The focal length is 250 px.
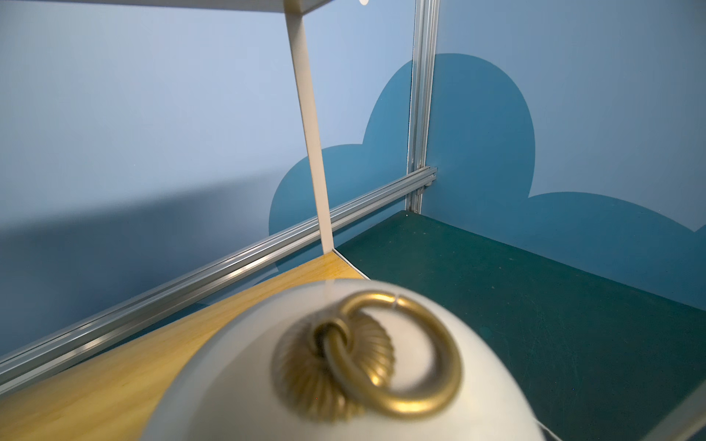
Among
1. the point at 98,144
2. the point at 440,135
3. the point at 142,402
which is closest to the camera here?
the point at 142,402

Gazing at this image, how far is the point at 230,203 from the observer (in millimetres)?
377

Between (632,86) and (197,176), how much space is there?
61.6cm

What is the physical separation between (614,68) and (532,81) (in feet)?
0.325

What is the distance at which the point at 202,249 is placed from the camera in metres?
0.372

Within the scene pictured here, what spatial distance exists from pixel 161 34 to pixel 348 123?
0.290 m

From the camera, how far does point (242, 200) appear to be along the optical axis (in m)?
0.389

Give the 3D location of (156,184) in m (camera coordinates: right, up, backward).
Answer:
(-0.241, 0.057, -0.308)

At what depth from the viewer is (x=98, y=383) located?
0.146 metres

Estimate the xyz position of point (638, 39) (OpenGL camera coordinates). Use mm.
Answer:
(385, 242, -329)

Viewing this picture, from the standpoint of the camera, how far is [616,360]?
27.8 cm

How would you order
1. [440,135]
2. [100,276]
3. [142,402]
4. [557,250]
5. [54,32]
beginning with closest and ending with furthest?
[142,402] → [54,32] → [100,276] → [557,250] → [440,135]

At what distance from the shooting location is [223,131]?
339 mm

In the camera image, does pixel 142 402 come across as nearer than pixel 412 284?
Yes

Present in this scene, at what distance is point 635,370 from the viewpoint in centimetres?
26.9

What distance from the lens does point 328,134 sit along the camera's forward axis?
45.4 centimetres

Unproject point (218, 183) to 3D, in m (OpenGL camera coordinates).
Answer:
(-0.189, 0.067, -0.356)

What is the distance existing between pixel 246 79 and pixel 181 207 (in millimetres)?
185

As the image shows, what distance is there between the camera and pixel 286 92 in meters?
0.378

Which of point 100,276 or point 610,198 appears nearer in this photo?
point 100,276

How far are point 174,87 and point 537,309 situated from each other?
53.3 cm

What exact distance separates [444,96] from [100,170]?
1.943 feet

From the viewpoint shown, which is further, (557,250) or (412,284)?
(557,250)
